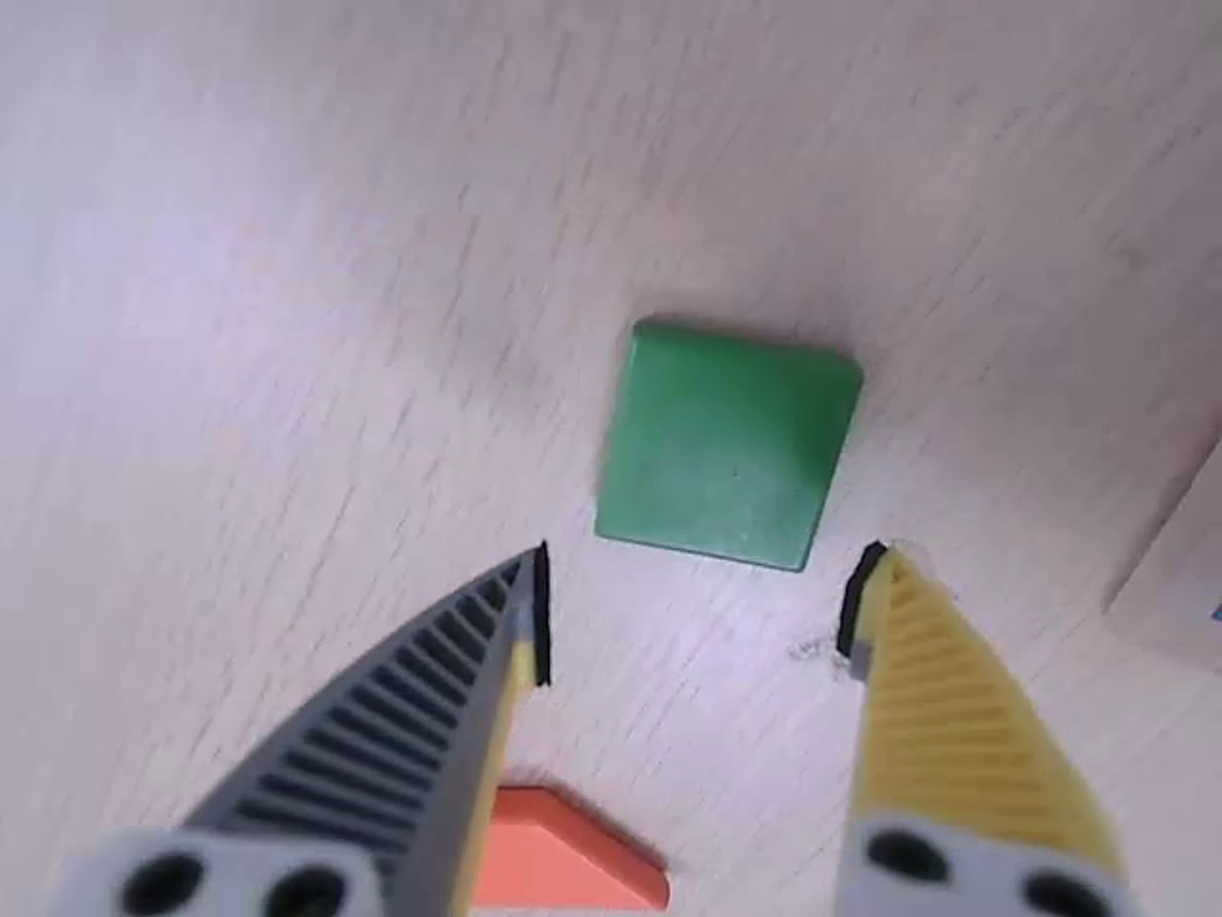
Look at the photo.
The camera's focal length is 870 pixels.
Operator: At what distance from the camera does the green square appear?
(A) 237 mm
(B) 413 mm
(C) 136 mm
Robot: C
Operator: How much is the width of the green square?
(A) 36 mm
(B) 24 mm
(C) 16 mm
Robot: A
